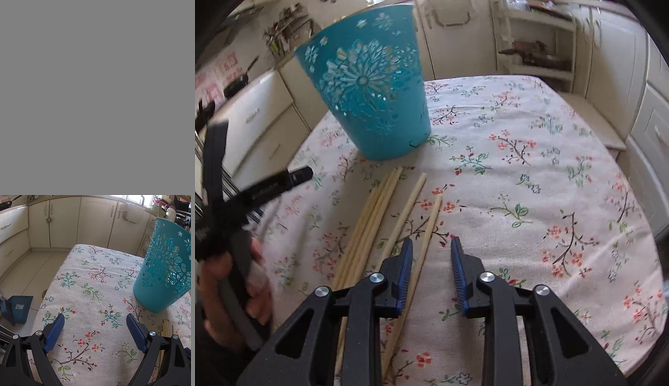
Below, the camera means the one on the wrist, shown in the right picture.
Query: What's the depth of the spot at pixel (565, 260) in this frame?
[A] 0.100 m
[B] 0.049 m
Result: A
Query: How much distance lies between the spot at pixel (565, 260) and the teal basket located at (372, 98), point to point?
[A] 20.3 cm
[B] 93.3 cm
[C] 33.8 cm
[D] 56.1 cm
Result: A
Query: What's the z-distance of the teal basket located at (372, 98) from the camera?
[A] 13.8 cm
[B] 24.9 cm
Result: A
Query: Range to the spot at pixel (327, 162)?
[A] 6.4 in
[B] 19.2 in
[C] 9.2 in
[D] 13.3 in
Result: C
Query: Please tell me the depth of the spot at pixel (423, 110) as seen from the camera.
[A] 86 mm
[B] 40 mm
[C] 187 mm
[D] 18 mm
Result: C
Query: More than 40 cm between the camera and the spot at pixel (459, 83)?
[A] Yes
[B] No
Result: B
